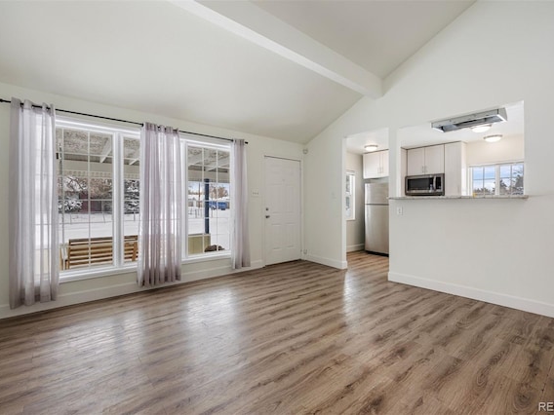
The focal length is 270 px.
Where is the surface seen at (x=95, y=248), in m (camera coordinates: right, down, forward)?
(-2.38, 0.54, 3.63)

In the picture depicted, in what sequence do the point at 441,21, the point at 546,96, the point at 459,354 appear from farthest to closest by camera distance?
1. the point at 441,21
2. the point at 546,96
3. the point at 459,354

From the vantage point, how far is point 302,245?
18.7ft

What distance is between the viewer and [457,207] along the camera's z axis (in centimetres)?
336

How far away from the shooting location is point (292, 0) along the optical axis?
2.61 meters

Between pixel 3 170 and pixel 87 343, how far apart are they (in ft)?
6.89

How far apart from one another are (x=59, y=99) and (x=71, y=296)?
2346mm

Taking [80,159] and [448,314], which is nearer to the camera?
[448,314]

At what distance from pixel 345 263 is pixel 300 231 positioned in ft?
4.02

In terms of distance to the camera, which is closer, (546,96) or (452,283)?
(546,96)

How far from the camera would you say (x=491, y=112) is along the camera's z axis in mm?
3076

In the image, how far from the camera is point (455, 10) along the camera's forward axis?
3.15m

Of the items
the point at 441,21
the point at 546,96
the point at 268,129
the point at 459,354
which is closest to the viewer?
the point at 459,354

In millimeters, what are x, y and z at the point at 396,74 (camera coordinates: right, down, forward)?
(1785, -1979, 3886)

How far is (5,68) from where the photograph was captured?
9.34 feet

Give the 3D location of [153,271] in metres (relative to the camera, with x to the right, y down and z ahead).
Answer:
(-1.69, 0.88, 3.79)

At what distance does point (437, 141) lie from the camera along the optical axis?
5572mm

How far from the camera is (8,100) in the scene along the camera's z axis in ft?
9.79

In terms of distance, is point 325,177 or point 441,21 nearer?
point 441,21

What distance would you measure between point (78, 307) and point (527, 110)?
555 cm

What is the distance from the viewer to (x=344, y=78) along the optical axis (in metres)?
3.45

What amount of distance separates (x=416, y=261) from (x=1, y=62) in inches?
210

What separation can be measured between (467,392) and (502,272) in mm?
2022
